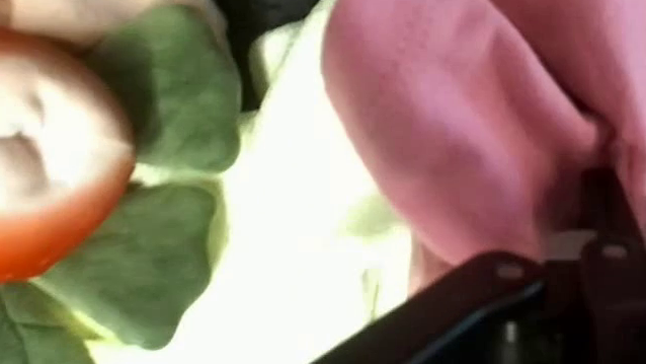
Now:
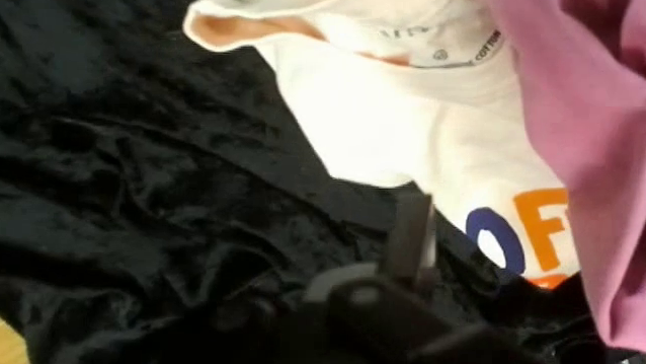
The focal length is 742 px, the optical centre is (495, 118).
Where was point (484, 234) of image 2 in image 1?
out of view
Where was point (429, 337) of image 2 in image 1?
on the gripper
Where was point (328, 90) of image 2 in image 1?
out of view
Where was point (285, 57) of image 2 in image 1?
out of view
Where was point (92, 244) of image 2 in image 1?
out of view
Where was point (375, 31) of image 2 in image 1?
out of view
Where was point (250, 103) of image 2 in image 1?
out of view
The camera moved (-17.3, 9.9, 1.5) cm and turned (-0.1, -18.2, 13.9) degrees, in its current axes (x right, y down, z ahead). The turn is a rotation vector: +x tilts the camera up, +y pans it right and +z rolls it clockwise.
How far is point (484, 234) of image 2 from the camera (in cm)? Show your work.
Same point in image 1: out of view, so can't triangulate
Estimated depth: about 33.5 cm
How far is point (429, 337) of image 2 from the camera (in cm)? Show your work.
Same point in image 1: it moves with the camera, so can't triangulate
Estimated depth: about 10.0 cm
